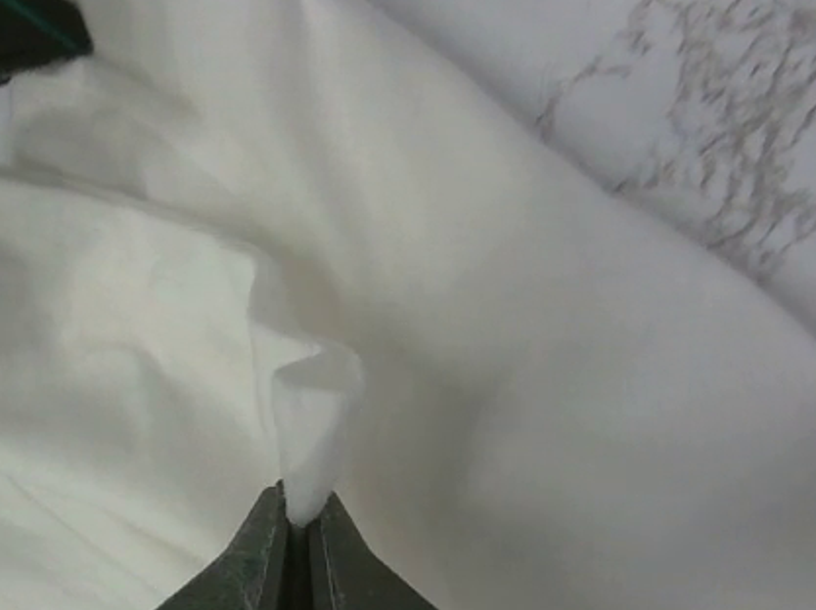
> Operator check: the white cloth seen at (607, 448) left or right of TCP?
Right.
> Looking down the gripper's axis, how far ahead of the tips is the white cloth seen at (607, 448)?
8 mm.
